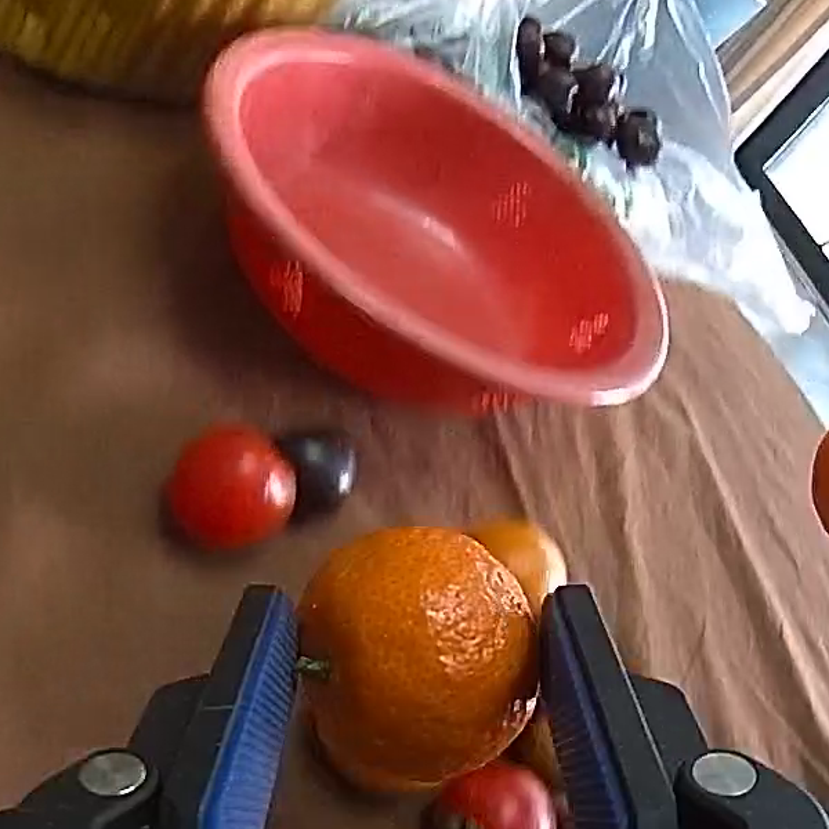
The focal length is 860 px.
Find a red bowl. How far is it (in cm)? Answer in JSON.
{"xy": [399, 223], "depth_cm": 37.6}
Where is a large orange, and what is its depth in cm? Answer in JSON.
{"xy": [415, 634], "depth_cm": 11.2}
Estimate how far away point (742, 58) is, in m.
2.40
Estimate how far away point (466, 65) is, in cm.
40.2
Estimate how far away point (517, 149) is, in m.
0.38
